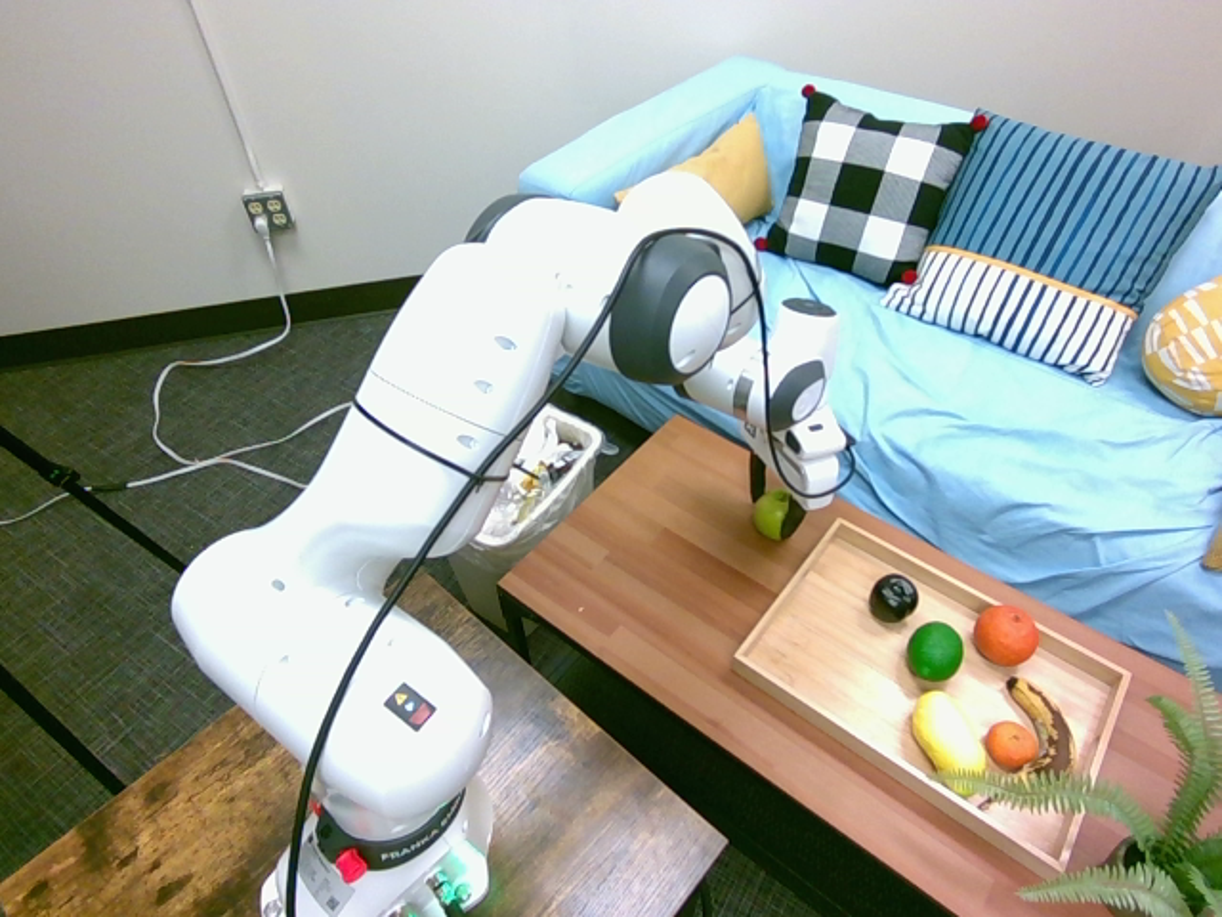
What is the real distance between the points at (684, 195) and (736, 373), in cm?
32.4
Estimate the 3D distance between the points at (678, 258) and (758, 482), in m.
0.676
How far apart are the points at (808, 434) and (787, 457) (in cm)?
7.0
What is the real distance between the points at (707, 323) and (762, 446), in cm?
59.9
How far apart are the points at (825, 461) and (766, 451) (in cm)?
12.0
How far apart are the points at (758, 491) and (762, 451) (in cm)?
8.5
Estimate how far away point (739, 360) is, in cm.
88.5
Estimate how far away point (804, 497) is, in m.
0.986
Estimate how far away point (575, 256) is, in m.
0.523
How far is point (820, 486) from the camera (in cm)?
96.8
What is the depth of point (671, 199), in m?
0.590
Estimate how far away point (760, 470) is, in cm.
111.6
